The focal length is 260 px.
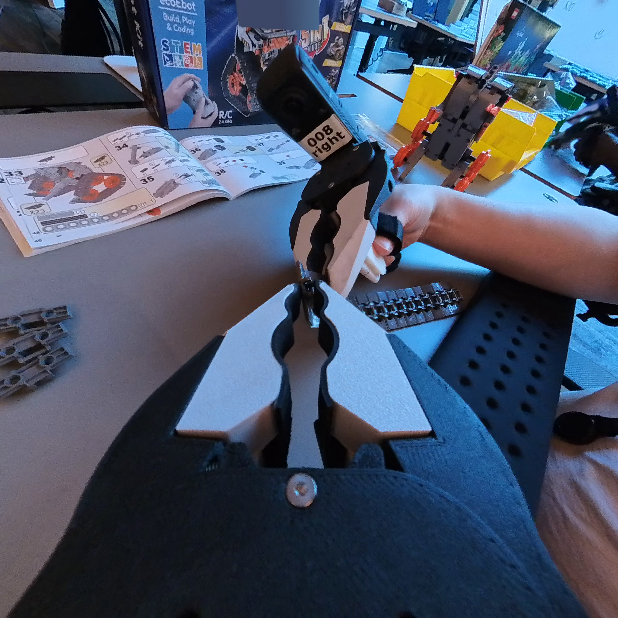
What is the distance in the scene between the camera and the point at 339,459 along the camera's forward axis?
0.553ft

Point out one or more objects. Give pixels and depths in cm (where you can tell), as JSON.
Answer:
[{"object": "strip", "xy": [310, 307]}, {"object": "yellow bin", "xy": [508, 134], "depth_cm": 48.9}, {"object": "open instruction booklet", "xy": [117, 177], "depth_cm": 25.9}, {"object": "black perforated panel", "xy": [501, 368], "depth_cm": 22.4}, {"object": "dark robot model", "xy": [464, 110], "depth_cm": 36.1}, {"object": "grey table", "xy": [167, 301], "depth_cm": 20.6}]

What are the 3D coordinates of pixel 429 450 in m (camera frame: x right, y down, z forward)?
(0.028, 0.033, 0.060)

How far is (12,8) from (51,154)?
12.572ft

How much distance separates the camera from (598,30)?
2.322 metres

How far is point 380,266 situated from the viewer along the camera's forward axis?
0.203 metres

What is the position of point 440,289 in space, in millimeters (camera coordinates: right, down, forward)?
(152, -22, 299)

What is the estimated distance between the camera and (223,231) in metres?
0.266

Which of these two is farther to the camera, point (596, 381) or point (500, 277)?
point (596, 381)

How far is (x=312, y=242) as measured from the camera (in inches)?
7.74

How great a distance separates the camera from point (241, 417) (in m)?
0.067

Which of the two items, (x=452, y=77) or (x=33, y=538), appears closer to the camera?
(x=33, y=538)

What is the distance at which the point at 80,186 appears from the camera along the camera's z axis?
0.813 ft

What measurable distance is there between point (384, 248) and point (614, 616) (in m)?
0.268

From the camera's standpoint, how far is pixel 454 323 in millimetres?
274

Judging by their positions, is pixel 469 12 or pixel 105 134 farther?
pixel 469 12

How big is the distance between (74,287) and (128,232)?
6.8 centimetres

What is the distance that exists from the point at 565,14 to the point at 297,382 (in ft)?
13.956
